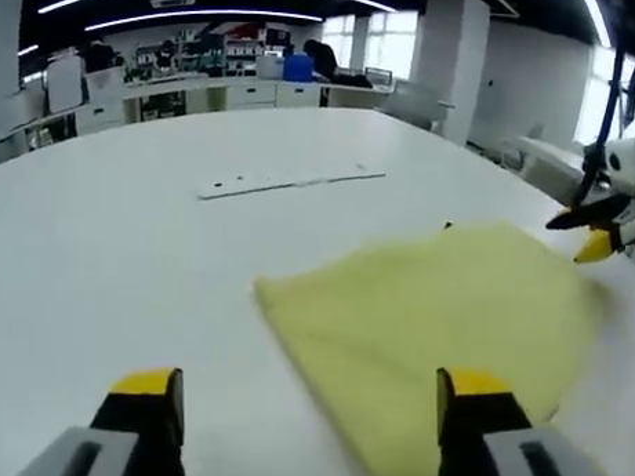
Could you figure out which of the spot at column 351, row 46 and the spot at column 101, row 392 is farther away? spot at column 351, row 46
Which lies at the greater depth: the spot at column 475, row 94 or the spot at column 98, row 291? spot at column 475, row 94
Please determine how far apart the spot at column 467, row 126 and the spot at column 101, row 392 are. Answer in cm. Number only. 494.2
